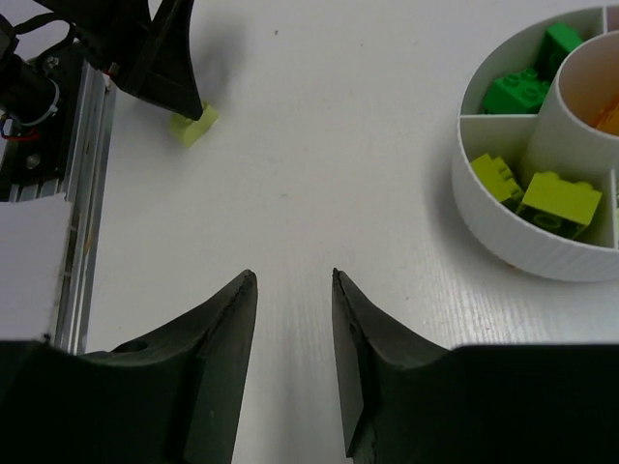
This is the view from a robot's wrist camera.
**I'd like the distance from the camera to the point at (x=332, y=120). A rough figure will do.**
Approximately 0.35 metres.

**Estimate how far from the lens the point at (x=367, y=107) is. A rough figure will do.**
Roughly 0.35 metres from the viewpoint.

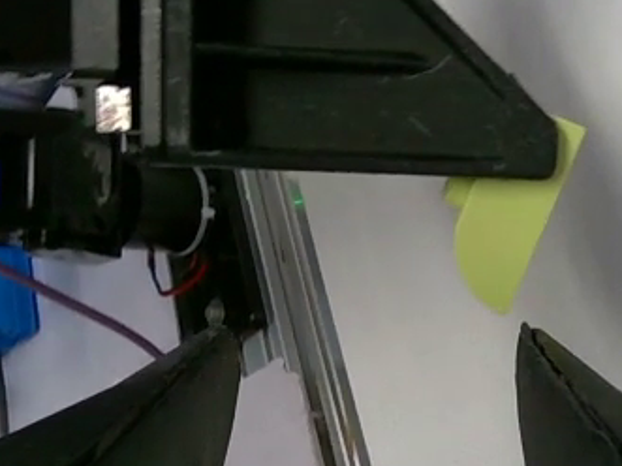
**I'd like the distance from the camera to the point at (x=314, y=450). A rough figure will do.**
Approximately 0.42 metres.

**Estimate how far from the lens the point at (x=309, y=461) is. A rough figure will do.**
Roughly 0.42 metres from the viewpoint.

